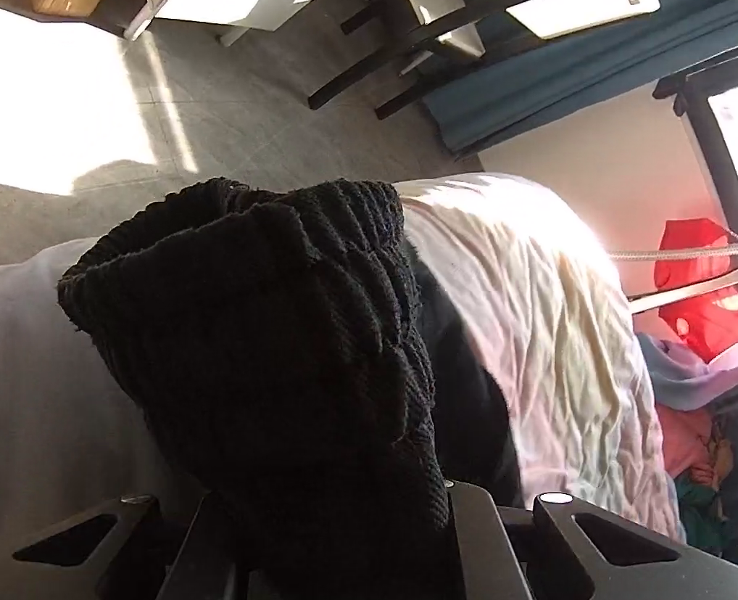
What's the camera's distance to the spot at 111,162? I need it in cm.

Measured from the camera, the spot at 111,162 is 103 cm away.

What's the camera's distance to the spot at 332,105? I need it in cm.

Measured from the camera, the spot at 332,105 is 174 cm away.

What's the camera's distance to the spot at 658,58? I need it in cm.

Measured from the camera, the spot at 658,58 is 149 cm away.

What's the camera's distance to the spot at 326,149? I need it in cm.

Measured from the camera, the spot at 326,149 is 165 cm away.

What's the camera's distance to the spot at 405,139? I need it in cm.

Measured from the camera, the spot at 405,139 is 204 cm away.

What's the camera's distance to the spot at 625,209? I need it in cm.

Measured from the camera, the spot at 625,209 is 173 cm away.

